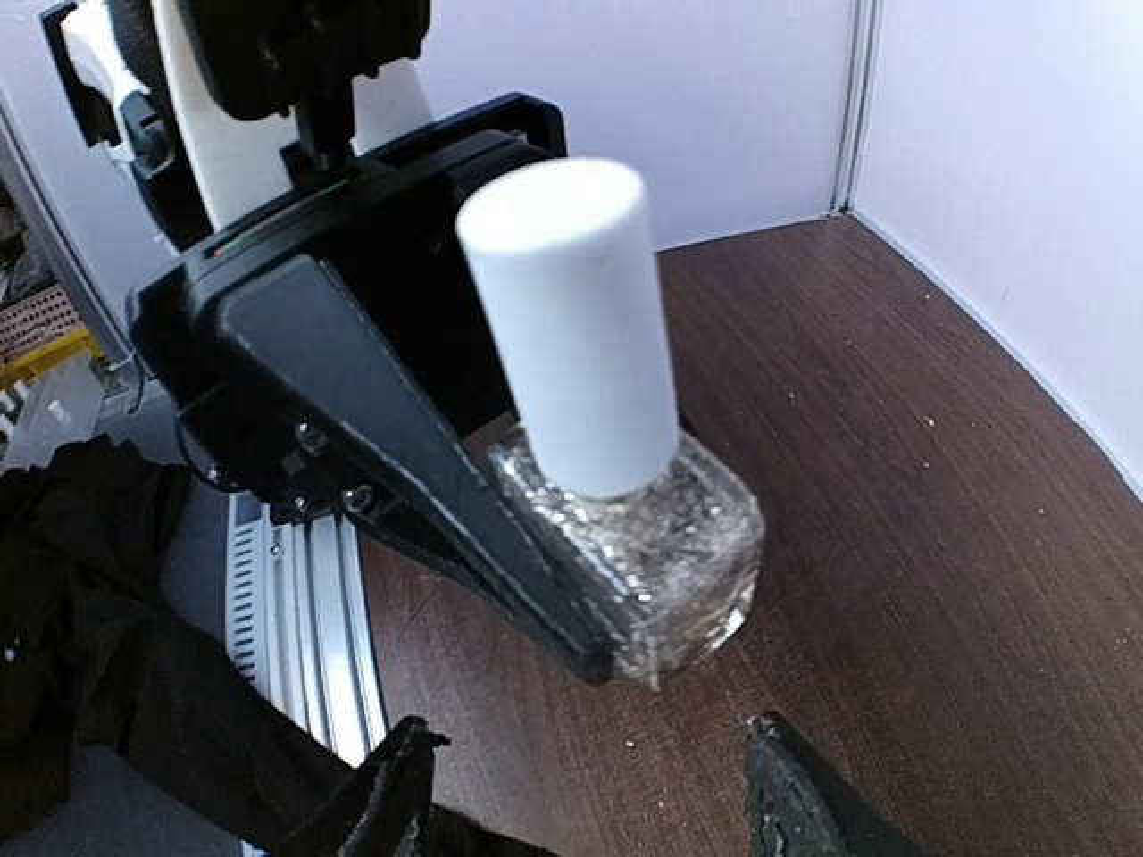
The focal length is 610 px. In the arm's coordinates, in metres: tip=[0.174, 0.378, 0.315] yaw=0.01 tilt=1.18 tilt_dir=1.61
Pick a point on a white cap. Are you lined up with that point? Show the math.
White cap: pixel (554, 232)
Where the gripper would land if it went straight down: (624, 853)
Gap right in the image ≈ 0.004 m
Gap up in the image ≈ 0.017 m
Image right, in the arm's axes = (cos(yaw), sin(yaw)) = (cos(0.01), sin(0.01)) = (1.000, 0.010)
Image up, in the arm's axes = (-sin(yaw), cos(yaw)) = (-0.010, 1.000)
Move = gap right × image right + gap up × image up = 0.004 × (1.000, 0.010) + 0.017 × (-0.010, 1.000) = (0.004, 0.017) m
Target = tip + move = (0.174, 0.378) + (0.004, 0.017) = (0.178, 0.395) m
Length of the move = √(0.004² + 0.017²) = 0.017 m
Lined up (within 0.02 m)? 0.017 < 0.02, so yes
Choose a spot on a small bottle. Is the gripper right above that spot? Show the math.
Small bottle: pixel (656, 527)
Where the gripper would land if it went straight down: (624, 853)
Gap right in the image ≈ 0.011 m
Gap up in the image ≈ 0.013 m
Image right, in the arm's axes = (cos(yaw), sin(yaw)) = (cos(0.01), sin(0.01)) = (1.000, 0.010)
Image up, in the arm's axes = (-sin(yaw), cos(yaw)) = (-0.010, 1.000)
Move = gap right × image right + gap up × image up = 0.011 × (1.000, 0.010) + 0.013 × (-0.010, 1.000) = (0.011, 0.013) m
Target = tip + move = (0.174, 0.378) + (0.011, 0.013) = (0.185, 0.391) m
Length of the move = √(0.011² + 0.013²) = 0.017 m
Lined up (within 0.02 m)? 0.017 < 0.02, so yes
